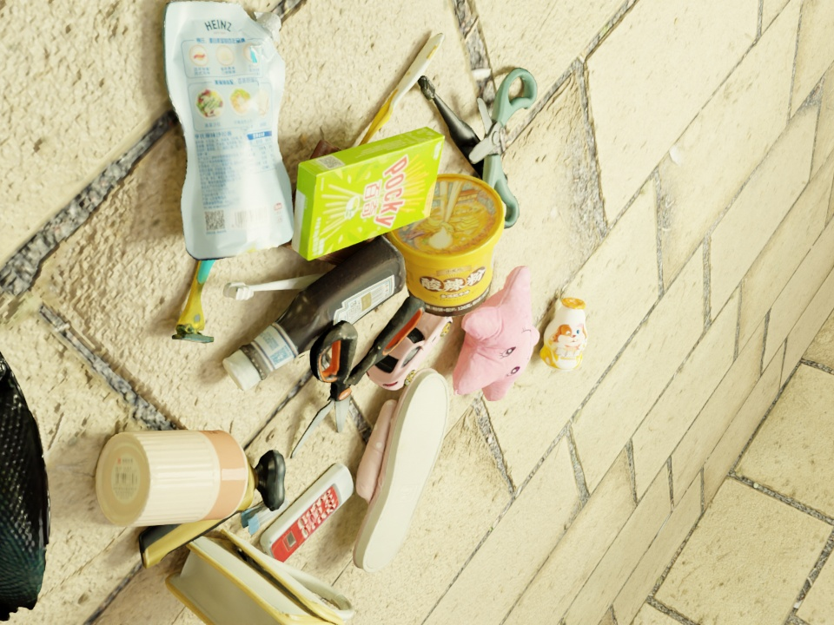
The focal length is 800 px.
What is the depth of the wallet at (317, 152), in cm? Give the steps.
Opposite edges: (317, 142), (347, 257)
Real size across the view ≈ 11.0 cm
Size in the image = √((347 - 317)² + (257 - 142)²) = 119 px
Distance = focal length × real size / size in the image = 800 × 11.0 / 119 = 73.9 cm
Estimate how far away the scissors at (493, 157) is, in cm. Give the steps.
Opposite edges: (528, 70), (504, 227)
Real size across the view ≈ 17.8 cm
Size in the image = √((528 - 504)² + (227 - 70)²) = 159 px
Distance = focal length × real size / size in the image = 800 × 17.8 / 159 = 89.6 cm
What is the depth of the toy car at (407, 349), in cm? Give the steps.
Opposite edges: (449, 317), (380, 387)
Real size across the view ≈ 11.2 cm
Size in the image = √((449 - 380)² + (387 - 317)²) = 98 px
Distance = focal length × real size / size in the image = 800 × 11.2 / 98 = 91.4 cm
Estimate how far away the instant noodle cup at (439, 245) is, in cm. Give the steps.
Opposite edges: (446, 174), (446, 315)
Real size across the view ≈ 14.9 cm
Size in the image = 315 - 174 = 141 px
Distance = focal length × real size / size in the image = 800 × 14.9 / 141 = 84.5 cm
